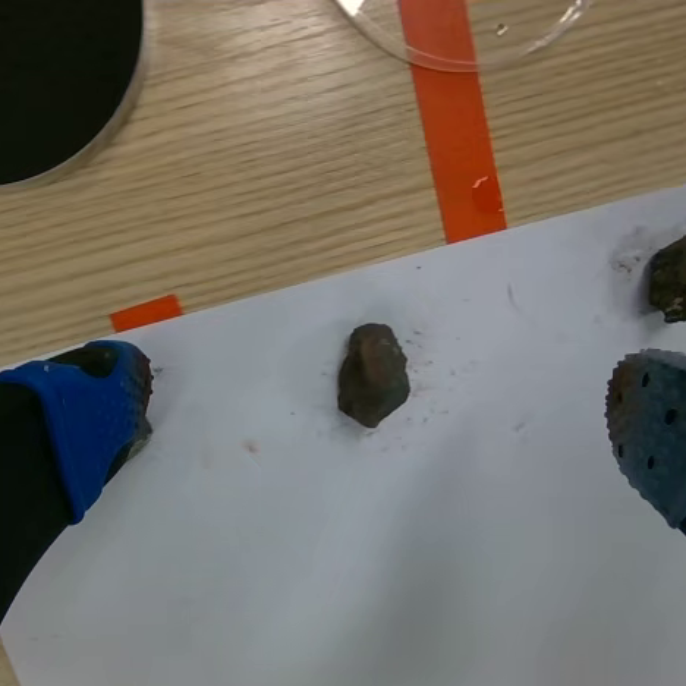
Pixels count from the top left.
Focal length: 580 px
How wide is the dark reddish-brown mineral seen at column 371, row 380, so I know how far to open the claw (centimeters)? around 2.0cm
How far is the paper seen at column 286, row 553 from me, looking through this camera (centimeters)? around 18.6cm
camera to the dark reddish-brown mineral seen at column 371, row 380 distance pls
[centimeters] around 16.1cm
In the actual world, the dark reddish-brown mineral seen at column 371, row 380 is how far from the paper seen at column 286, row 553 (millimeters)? around 67mm
